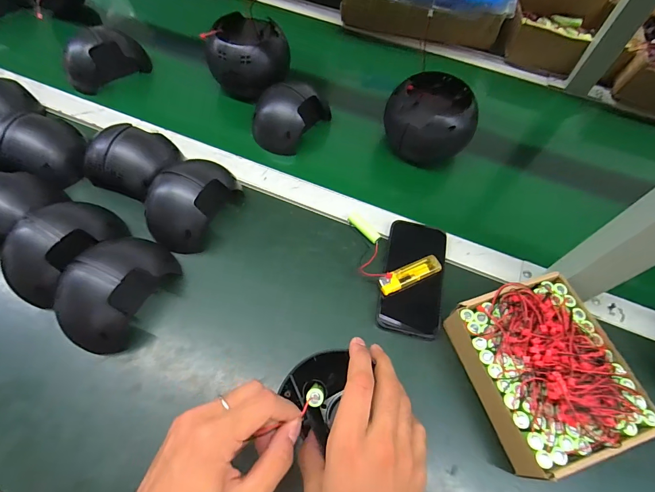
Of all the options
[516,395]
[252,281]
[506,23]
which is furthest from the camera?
[506,23]

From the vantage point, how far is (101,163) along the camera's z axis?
0.435 m

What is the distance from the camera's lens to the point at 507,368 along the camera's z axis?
1.107 ft

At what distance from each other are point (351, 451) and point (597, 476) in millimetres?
279

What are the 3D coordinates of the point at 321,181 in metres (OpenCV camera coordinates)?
(-0.011, -0.115, 0.627)

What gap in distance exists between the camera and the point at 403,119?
48.6 cm

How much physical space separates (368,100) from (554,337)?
59.6 centimetres

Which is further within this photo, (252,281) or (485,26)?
(485,26)

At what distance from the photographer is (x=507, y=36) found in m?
0.661

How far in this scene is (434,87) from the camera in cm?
50.7

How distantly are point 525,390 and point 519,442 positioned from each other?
4.6 centimetres

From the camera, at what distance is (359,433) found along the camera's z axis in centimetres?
24.4

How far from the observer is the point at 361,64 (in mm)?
735

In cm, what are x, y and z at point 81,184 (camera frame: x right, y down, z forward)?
(-33.8, -8.4, 47.9)

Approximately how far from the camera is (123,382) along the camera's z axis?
0.355 metres

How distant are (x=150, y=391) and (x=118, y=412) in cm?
3.2

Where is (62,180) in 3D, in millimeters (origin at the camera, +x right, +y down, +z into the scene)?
(-352, -87, 463)

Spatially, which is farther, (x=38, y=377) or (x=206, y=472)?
(x=38, y=377)

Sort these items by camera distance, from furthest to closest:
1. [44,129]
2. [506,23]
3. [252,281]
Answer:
[506,23] > [44,129] > [252,281]

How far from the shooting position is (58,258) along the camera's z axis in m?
0.366

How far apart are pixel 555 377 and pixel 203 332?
358 mm

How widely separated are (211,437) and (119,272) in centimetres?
21.6
